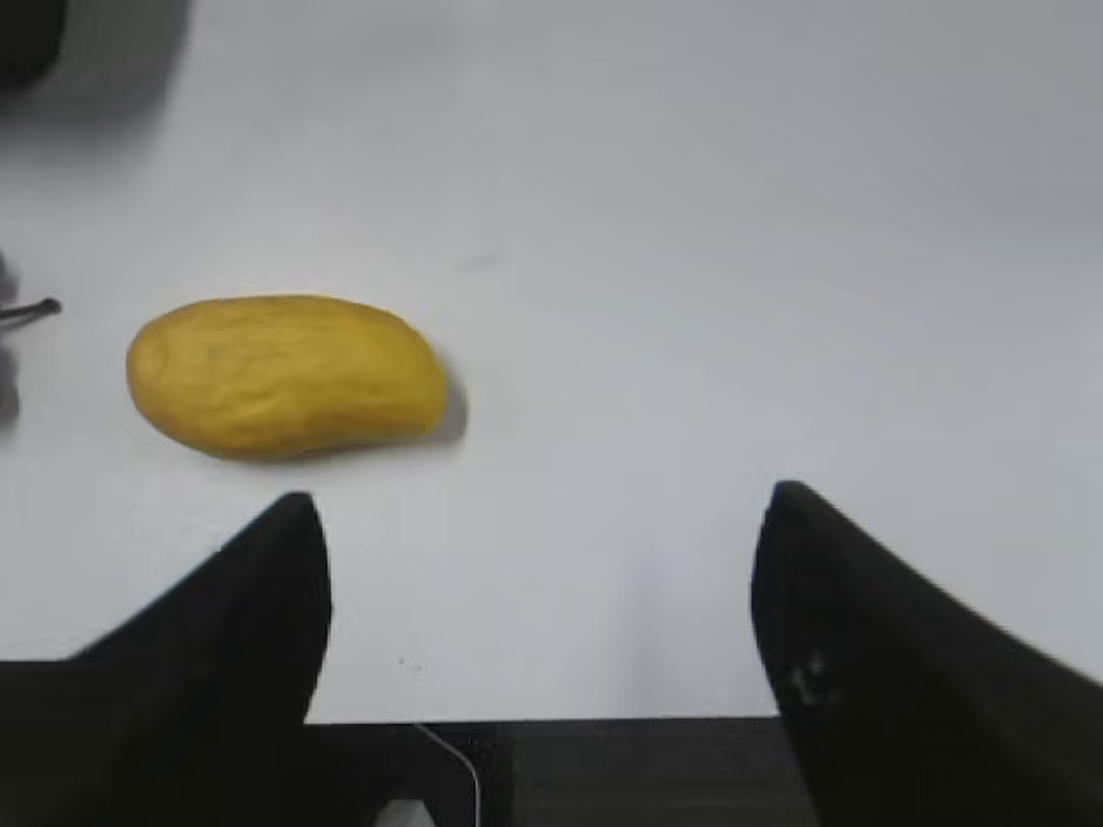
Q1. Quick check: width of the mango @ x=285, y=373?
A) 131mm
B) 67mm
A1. B)

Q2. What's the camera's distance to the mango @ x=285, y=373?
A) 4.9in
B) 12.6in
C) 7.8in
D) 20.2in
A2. B)

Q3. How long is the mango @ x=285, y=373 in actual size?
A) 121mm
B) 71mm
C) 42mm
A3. A)

